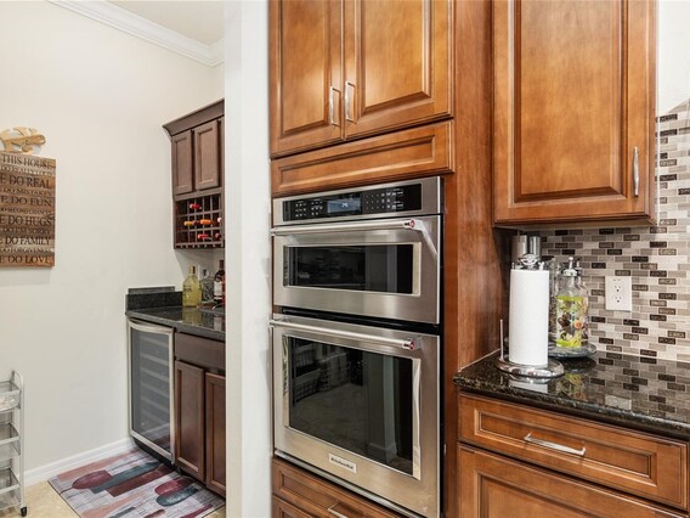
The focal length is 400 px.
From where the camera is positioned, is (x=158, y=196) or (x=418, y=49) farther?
(x=158, y=196)

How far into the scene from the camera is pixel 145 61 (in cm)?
285

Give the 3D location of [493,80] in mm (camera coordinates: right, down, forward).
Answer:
(518, -617, 1386)

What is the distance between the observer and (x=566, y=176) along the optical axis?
4.14ft

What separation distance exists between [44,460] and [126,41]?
2.70m

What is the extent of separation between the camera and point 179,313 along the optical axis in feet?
8.68

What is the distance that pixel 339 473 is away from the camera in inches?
57.6

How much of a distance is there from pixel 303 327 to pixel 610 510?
104 cm

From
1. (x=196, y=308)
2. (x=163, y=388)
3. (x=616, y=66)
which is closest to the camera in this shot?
(x=616, y=66)

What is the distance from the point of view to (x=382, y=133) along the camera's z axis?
1.37 metres

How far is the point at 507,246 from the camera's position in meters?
1.57

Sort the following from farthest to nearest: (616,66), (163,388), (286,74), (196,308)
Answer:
1. (196,308)
2. (163,388)
3. (286,74)
4. (616,66)

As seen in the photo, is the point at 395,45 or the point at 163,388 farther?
the point at 163,388

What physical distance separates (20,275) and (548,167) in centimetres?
274

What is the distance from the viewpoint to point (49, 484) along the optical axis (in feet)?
7.71

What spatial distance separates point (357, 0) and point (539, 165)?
0.86 m

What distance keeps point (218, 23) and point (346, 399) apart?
2687 millimetres

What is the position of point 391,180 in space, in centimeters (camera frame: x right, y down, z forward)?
(16, -26, 134)

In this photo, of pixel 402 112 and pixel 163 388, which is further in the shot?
pixel 163 388

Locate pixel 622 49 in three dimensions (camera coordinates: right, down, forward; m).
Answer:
(0.82, -0.62, 1.17)

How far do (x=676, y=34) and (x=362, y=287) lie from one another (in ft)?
4.28

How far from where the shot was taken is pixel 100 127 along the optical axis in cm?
265

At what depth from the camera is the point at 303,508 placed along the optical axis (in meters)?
1.60
